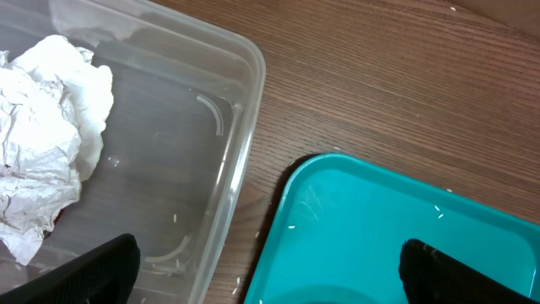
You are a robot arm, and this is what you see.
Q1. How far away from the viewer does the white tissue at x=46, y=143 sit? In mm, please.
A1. 178

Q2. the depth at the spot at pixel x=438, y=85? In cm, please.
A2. 28.4

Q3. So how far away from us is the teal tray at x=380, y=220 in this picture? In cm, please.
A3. 26.4

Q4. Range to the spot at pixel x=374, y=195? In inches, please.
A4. 10.4

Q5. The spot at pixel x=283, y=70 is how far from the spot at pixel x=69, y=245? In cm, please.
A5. 23.8

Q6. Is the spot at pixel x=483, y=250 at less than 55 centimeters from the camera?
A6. yep

